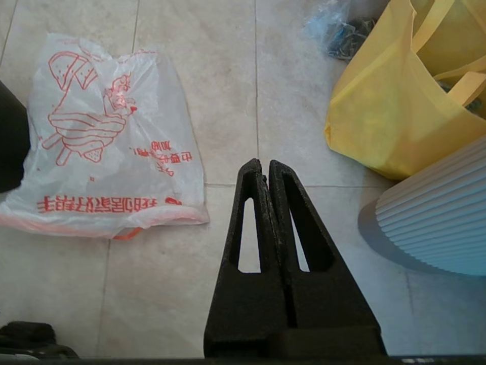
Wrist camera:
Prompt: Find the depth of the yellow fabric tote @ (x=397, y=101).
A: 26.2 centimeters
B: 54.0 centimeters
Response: B

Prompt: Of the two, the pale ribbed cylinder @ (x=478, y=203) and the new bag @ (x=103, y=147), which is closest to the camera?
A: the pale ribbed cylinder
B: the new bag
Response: A

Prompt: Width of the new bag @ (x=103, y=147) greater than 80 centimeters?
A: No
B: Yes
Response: A

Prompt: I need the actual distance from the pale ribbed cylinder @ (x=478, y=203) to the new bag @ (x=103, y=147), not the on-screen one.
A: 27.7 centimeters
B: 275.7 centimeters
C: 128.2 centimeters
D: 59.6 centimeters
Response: D

